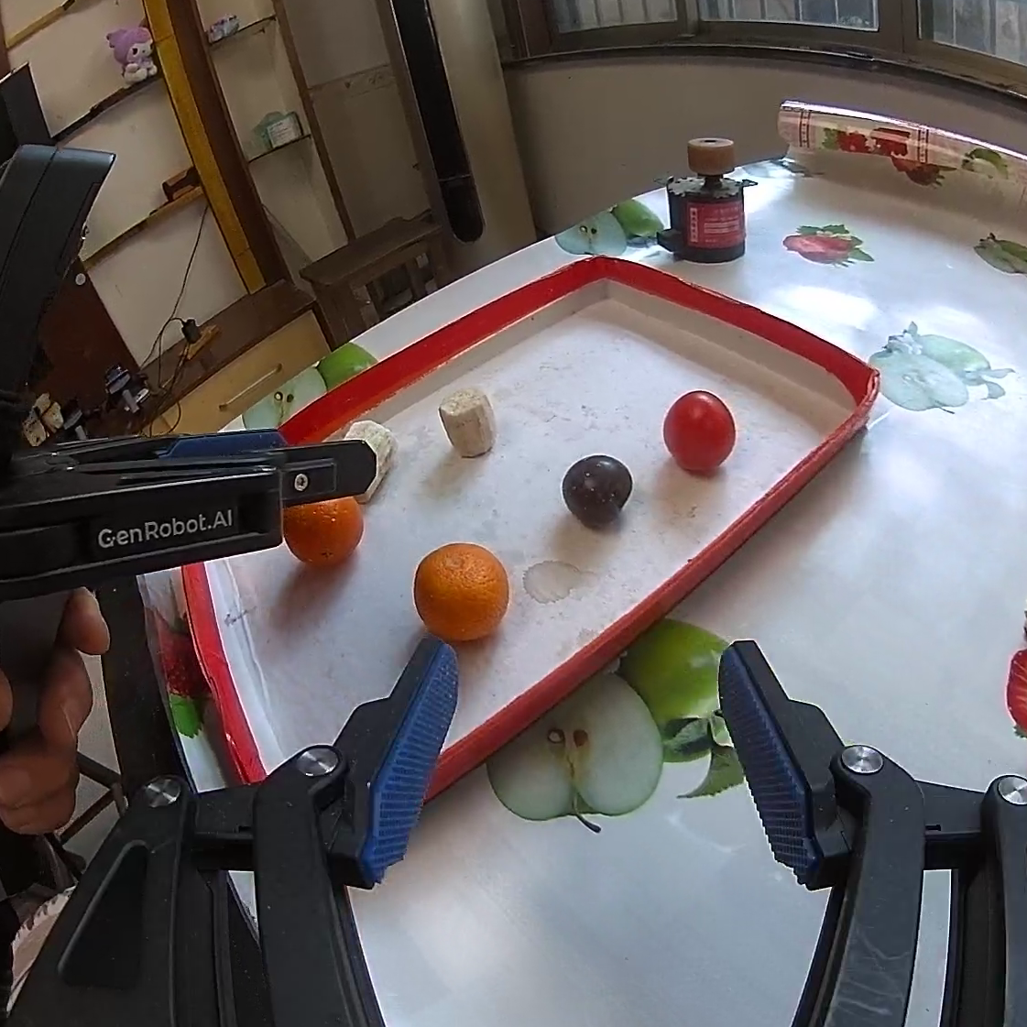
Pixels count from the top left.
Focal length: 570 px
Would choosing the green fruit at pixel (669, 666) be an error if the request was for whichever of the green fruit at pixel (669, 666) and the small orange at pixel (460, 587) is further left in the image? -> yes
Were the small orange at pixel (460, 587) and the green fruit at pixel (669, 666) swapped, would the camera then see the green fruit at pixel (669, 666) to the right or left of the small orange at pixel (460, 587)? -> left
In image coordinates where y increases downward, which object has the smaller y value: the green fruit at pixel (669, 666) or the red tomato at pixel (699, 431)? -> the red tomato
